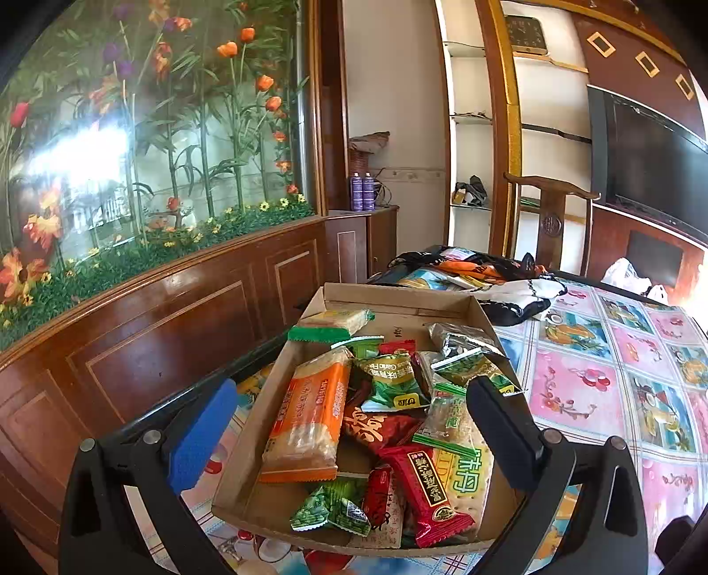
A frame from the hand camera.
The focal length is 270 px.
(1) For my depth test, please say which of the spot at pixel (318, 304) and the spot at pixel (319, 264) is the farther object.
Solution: The spot at pixel (319, 264).
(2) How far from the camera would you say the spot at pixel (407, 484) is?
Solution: 123 millimeters.
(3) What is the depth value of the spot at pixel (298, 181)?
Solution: 1253 millimeters.
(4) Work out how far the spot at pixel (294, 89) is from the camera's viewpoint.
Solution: 1049 millimeters.
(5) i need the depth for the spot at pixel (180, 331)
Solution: 807 millimeters.
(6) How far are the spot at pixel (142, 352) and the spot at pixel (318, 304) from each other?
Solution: 744 millimeters.
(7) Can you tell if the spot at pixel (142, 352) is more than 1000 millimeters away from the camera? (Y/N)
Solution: N.
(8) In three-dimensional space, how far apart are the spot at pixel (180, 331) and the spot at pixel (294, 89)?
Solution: 1225 millimeters.
